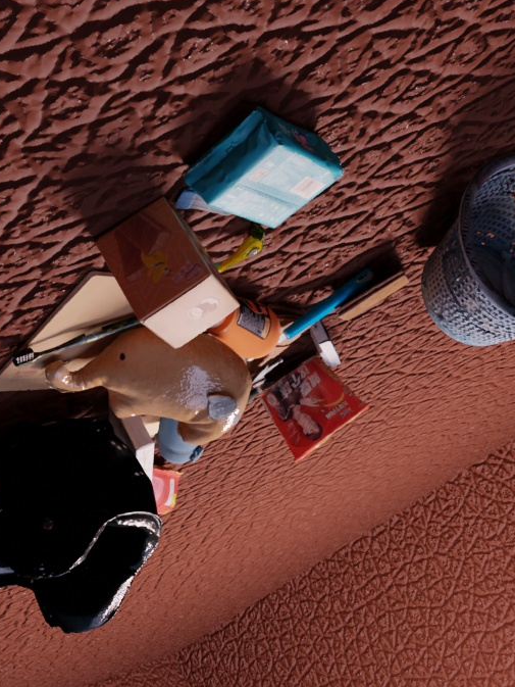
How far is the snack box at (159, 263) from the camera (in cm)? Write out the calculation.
Edge pixels: (128, 217), (202, 333)
Actual size across the line of sight: about 12.7 cm
Size in the image = sqrt((202 - 128)^2 + (333 - 217)^2) = 138 px
Focal length: about 940 px
Distance = focal length * actual size / size in the image = 940 * 12.7 / 138 = 86.5 cm
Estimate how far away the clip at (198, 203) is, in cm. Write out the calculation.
Edge pixels: (174, 205), (229, 212)
Actual size across the line of sight: about 5.1 cm
Size in the image = sqrt((229 - 174)^2 + (212 - 205)^2) = 55 px
Distance = focal length * actual size / size in the image = 940 * 5.1 / 55 = 87.2 cm
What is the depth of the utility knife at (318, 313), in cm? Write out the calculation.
Edge pixels: (276, 345), (373, 272)
Actual size across the line of sight: about 15.1 cm
Size in the image = sqrt((373 - 276)^2 + (345 - 272)^2) = 121 px
Distance = focal length * actual size / size in the image = 940 * 15.1 / 121 = 117.3 cm
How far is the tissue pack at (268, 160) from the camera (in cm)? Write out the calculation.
Edge pixels: (185, 208), (285, 120)
Actual size across the line of sight: about 11.8 cm
Size in the image = sqrt((285 - 185)^2 + (208 - 120)^2) = 133 px
Distance = focal length * actual size / size in the image = 940 * 11.8 / 133 = 83.4 cm
